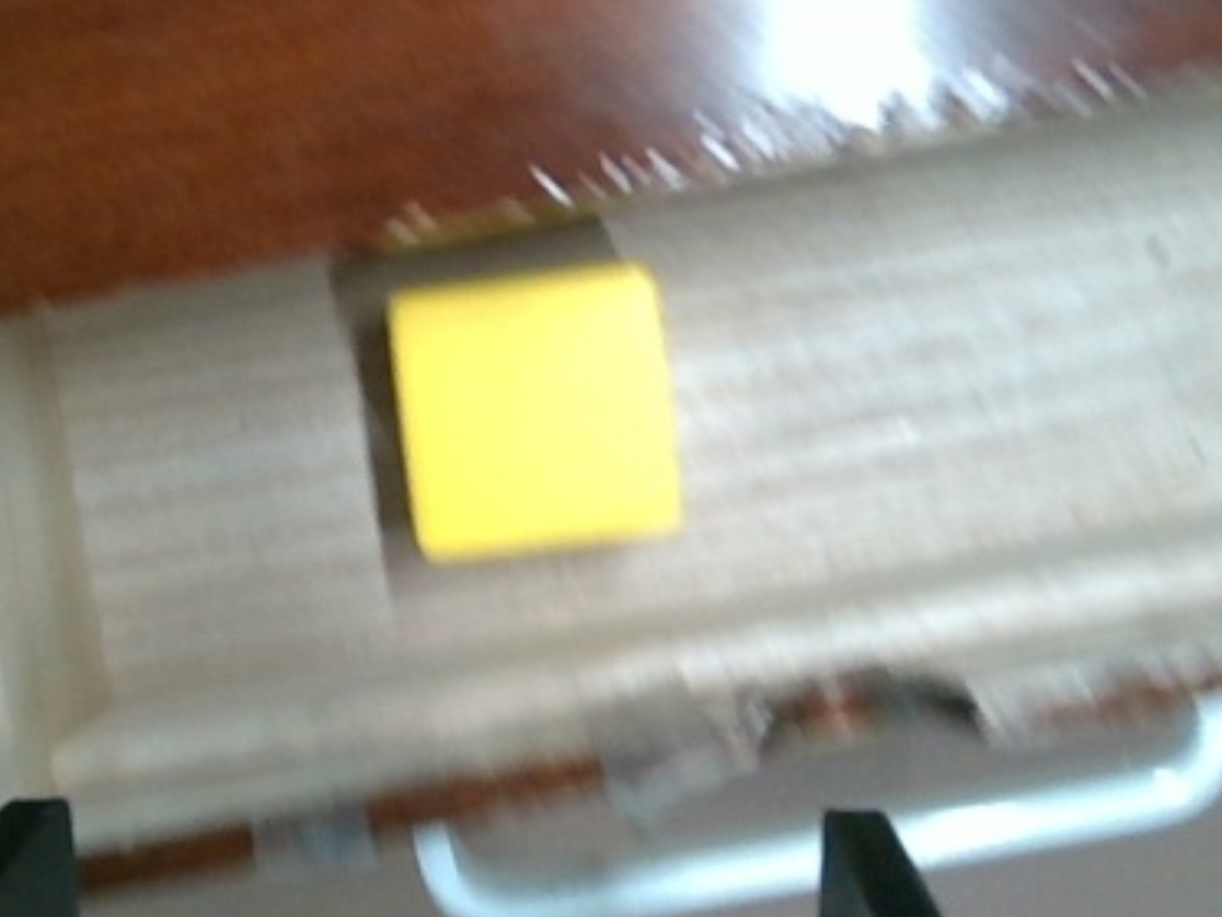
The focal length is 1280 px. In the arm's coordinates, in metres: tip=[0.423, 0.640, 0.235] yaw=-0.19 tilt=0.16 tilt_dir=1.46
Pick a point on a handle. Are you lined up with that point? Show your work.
Handle: at (517, 905)
Where the gripper would land: (489, 710)
Offset right in the picture: about 0.004 m
Offset up in the picture: about -0.043 m
Picture right, in the arm's axes = (cos(yaw), sin(yaw)) = (cos(-0.19), sin(-0.19)) = (0.982, -0.189)
Picture up, in the arm's axes = (-sin(yaw), cos(yaw)) = (0.189, 0.982)
Move = offset right * picture right + offset up * picture up = 0.004 * (0.982, -0.189) + (-0.043) * (0.189, 0.982) = (-0.004, -0.043) m
Target = tip + move = (0.423, 0.640) + (-0.004, -0.043) = (0.419, 0.597) m
Distance to move = sqrt((-0.004)^2 + (-0.043)^2) = 0.043 m
Lined up (within 0.02 m)? 0.043 >= 0.02, so no
